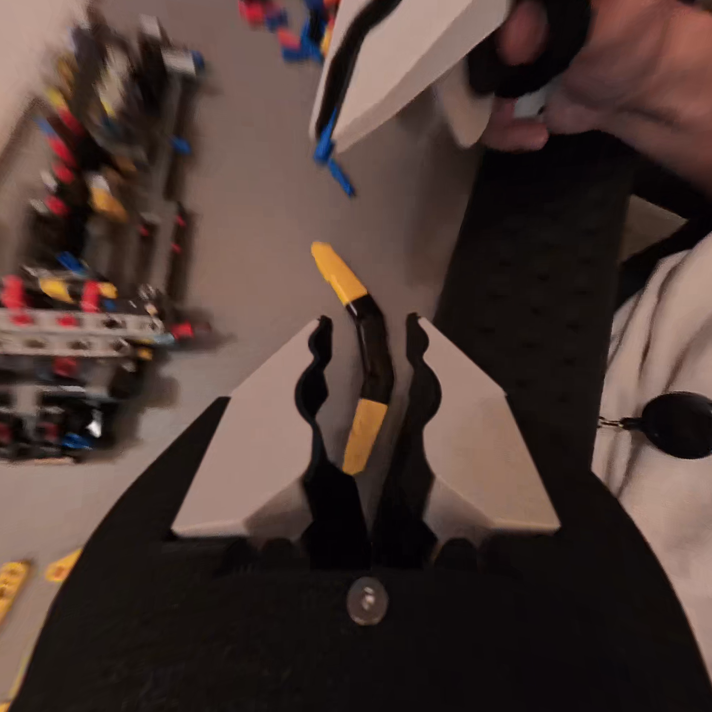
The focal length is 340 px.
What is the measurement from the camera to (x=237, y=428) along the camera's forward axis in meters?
0.086

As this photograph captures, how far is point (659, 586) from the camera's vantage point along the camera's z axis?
52 millimetres

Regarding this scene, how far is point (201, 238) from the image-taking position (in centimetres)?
19.3

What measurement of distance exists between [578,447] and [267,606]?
0.175 metres

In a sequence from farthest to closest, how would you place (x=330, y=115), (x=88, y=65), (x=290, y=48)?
(x=290, y=48)
(x=88, y=65)
(x=330, y=115)

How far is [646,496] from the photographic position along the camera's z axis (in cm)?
17.0

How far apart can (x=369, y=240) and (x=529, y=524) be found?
17.7 cm

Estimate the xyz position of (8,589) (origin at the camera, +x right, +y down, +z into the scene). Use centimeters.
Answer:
(-13.8, 9.3, 14.2)

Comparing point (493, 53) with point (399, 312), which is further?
point (399, 312)

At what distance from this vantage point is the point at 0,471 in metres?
0.155

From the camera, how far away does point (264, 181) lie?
206mm

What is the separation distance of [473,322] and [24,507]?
8.71 inches

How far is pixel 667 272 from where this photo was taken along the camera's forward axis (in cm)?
23.2

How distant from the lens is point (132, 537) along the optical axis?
6.3 centimetres

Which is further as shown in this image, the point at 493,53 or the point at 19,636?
the point at 19,636

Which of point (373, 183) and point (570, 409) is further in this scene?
point (373, 183)

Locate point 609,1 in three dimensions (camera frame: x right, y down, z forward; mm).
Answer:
(95, -133, 126)

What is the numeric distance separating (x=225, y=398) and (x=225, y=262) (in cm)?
11.9

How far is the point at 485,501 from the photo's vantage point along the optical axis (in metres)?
0.066

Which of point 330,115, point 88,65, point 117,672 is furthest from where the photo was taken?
point 88,65

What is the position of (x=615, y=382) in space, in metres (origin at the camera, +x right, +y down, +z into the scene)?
(0.162, 0.016, 0.205)

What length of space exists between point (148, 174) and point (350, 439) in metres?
0.174

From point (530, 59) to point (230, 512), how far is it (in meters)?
0.173
